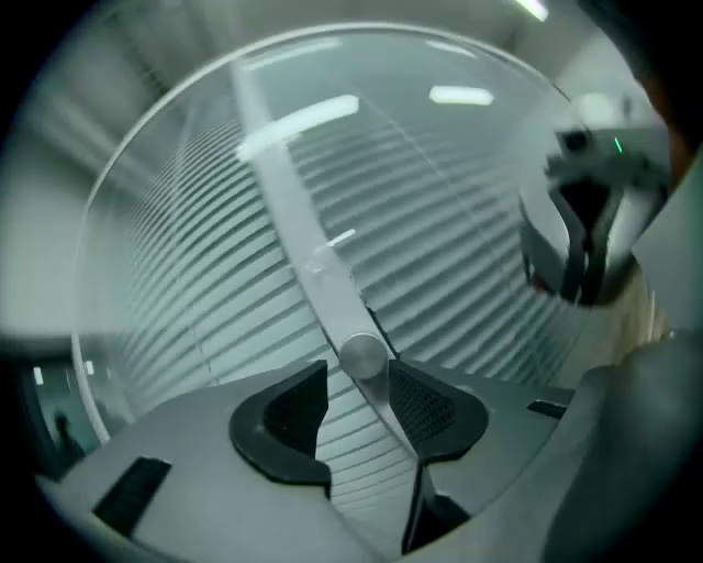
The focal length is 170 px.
Distance of the point at 342,154 from the lens, in millimeters?

171 millimeters.

Could you estimate how far the point at 327,162 is from the camera, in millimeters?

170 millimeters.

quick q: the point at 346,177 under 72 millimeters from the cam? Return a boolean.

False

